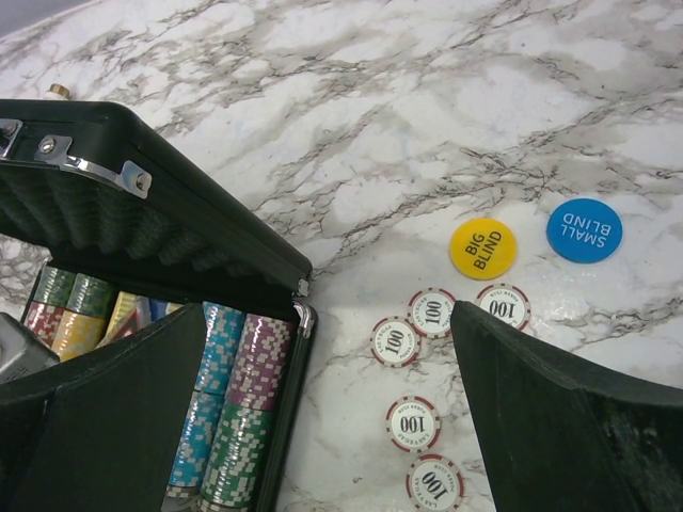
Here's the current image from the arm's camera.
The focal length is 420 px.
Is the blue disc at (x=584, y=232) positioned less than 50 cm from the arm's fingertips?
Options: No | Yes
Yes
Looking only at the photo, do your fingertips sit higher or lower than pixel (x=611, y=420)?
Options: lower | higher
higher
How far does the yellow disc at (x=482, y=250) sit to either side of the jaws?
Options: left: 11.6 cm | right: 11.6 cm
right: 11.6 cm
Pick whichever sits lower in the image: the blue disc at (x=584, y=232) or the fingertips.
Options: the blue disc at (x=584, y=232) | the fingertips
the fingertips
